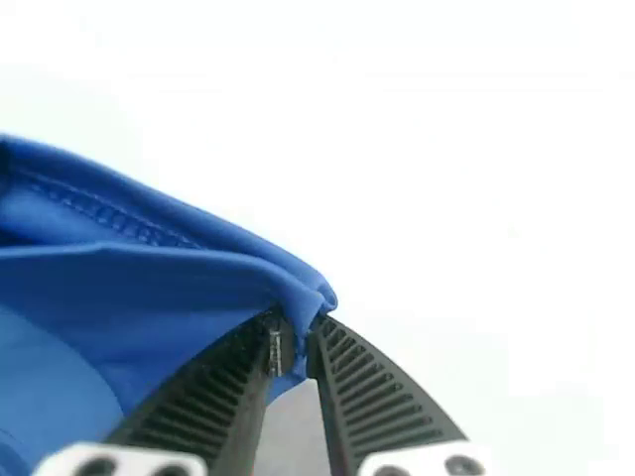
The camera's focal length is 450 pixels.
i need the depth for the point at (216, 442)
The depth is 8.1 centimetres.

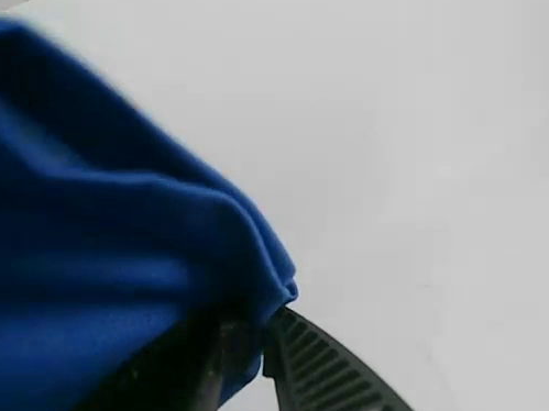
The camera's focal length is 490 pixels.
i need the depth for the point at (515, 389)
The depth is 48.8 centimetres.

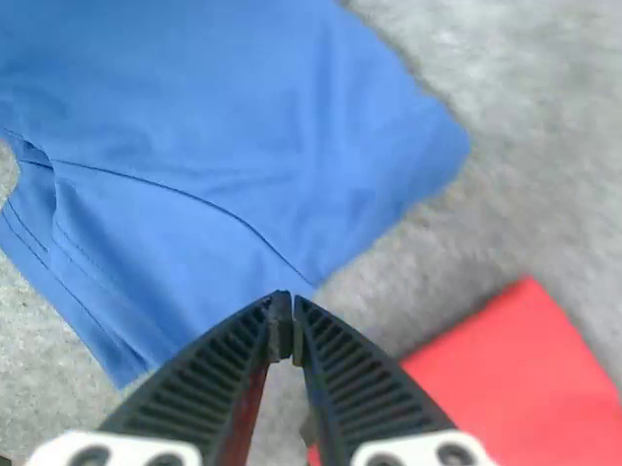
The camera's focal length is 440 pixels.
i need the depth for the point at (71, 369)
The depth is 24.7 centimetres.

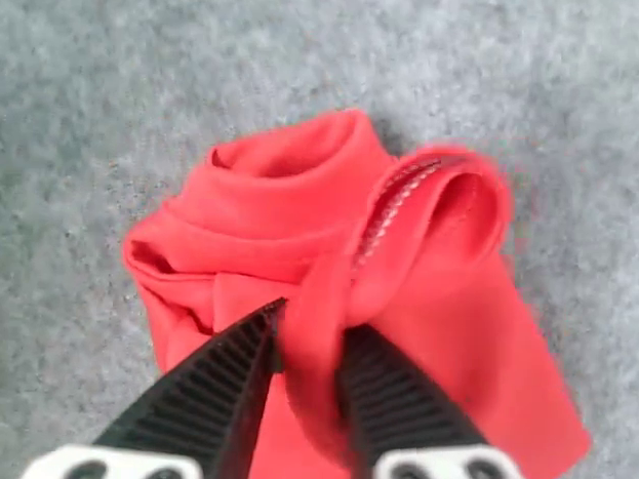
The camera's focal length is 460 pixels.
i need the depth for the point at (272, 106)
The depth is 14.8 centimetres.

